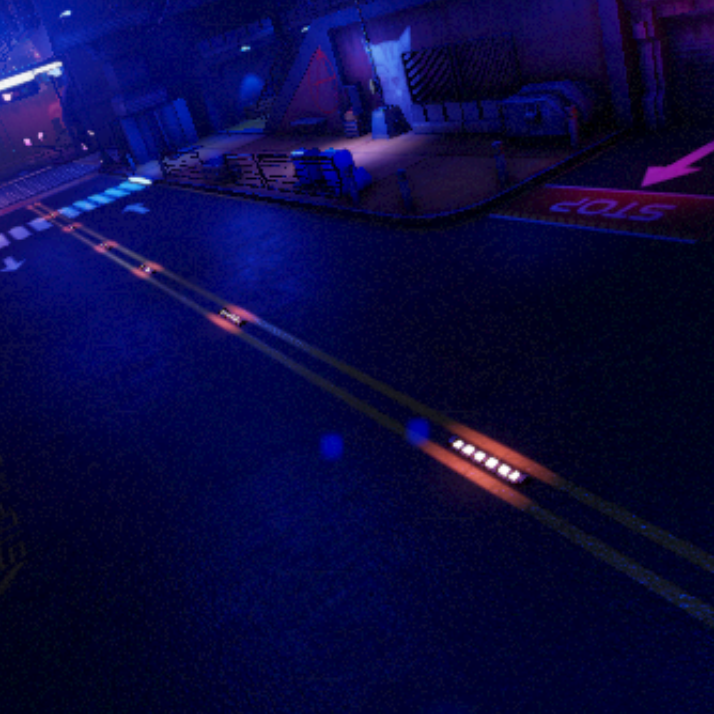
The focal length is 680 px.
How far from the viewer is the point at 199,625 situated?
741 cm

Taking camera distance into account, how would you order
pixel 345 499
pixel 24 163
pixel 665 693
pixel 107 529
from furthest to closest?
pixel 24 163
pixel 107 529
pixel 345 499
pixel 665 693

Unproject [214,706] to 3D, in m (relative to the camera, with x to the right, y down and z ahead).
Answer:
(-1.36, 3.17, 6.56)

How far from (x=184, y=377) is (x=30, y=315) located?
8752 mm

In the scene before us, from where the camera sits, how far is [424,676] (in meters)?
6.38

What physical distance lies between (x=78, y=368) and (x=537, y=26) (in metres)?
15.0

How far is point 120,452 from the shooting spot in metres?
10.8

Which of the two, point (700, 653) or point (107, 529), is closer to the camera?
point (700, 653)

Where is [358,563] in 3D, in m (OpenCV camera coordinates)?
(-0.05, 2.15, 7.65)

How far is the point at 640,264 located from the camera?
11.8 m

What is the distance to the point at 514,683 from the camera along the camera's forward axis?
20.2ft

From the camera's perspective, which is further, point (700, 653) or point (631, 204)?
point (631, 204)

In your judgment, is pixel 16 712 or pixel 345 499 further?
pixel 345 499

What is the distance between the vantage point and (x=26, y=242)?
28.1m

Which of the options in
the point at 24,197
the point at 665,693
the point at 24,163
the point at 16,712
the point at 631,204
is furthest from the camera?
the point at 24,163

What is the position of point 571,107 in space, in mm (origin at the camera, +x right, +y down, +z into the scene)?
(5097, -6105, 16834)

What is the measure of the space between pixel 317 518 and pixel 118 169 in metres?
35.6

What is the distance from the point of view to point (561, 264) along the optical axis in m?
12.6

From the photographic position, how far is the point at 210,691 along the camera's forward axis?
6701 millimetres

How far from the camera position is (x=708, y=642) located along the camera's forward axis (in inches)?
241

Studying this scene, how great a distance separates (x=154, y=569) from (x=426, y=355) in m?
5.12

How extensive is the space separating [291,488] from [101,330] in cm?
905

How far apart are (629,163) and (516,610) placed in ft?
40.6
